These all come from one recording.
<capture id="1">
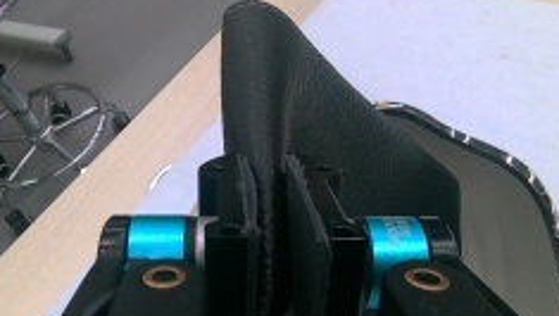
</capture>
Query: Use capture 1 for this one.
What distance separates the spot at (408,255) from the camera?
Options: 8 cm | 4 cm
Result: 8 cm
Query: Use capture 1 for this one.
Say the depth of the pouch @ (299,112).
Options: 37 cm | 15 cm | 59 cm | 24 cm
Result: 15 cm
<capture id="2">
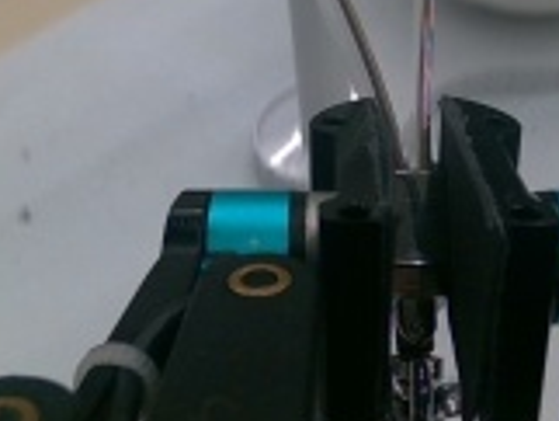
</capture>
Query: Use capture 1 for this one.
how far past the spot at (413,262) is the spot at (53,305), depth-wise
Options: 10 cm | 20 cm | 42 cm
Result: 20 cm
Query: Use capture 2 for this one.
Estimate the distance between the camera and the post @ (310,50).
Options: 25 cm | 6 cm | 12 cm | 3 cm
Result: 25 cm
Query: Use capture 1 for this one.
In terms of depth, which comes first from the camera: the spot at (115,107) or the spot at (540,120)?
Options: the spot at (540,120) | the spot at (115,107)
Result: the spot at (540,120)
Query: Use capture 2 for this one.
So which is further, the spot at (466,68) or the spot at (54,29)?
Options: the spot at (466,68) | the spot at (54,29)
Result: the spot at (54,29)
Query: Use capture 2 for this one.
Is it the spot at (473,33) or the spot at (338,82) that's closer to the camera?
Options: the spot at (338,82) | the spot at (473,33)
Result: the spot at (338,82)
